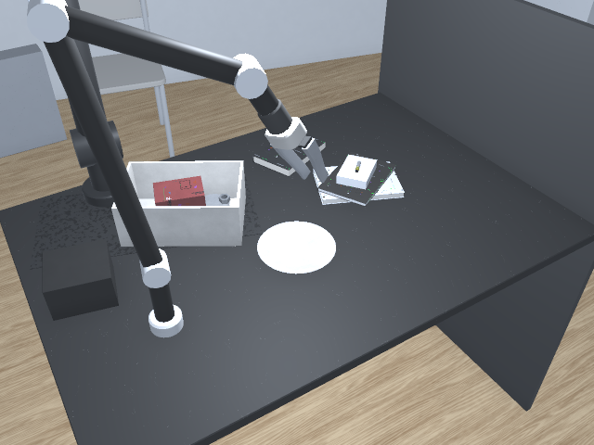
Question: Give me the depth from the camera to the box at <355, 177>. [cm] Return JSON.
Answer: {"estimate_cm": 157}

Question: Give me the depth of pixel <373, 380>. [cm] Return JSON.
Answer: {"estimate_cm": 208}

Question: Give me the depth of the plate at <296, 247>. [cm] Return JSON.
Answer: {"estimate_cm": 143}

